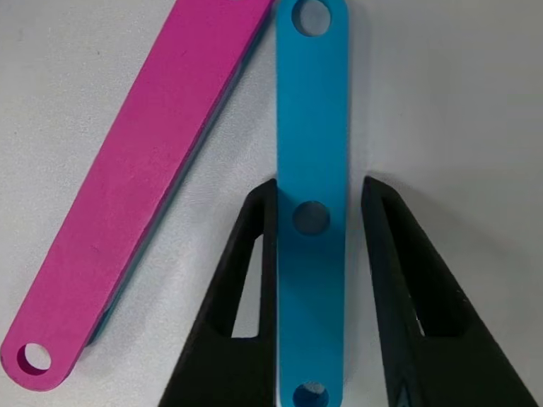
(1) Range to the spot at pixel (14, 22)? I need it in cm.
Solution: 12.4
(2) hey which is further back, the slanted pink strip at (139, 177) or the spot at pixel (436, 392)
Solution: slanted pink strip at (139, 177)
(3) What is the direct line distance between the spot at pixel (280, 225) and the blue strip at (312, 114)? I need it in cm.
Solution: 3.0
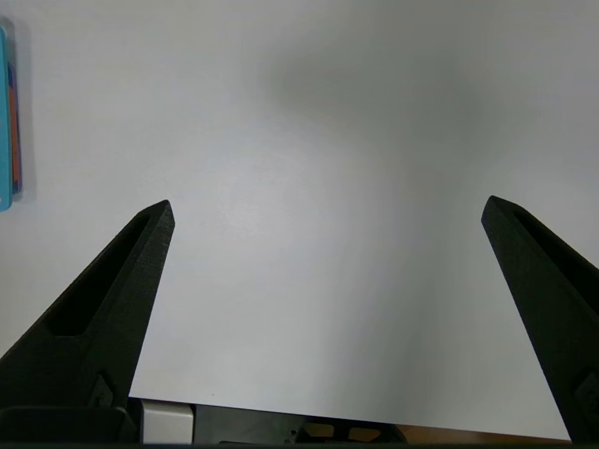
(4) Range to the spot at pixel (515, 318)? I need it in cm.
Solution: 31.3
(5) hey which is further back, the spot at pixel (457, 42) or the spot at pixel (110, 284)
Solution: spot at pixel (457, 42)
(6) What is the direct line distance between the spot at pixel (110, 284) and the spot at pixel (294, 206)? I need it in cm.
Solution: 19.1
